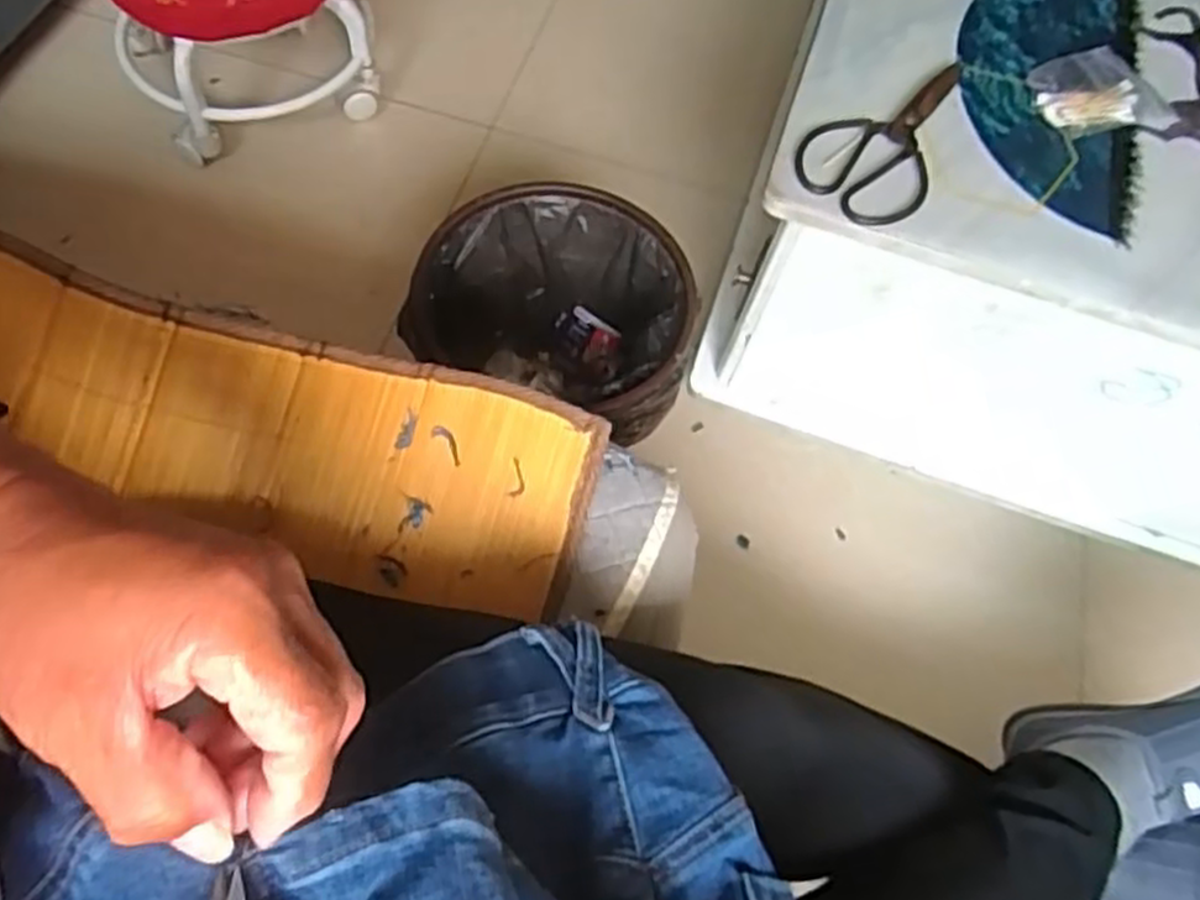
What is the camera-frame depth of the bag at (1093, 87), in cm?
75.6
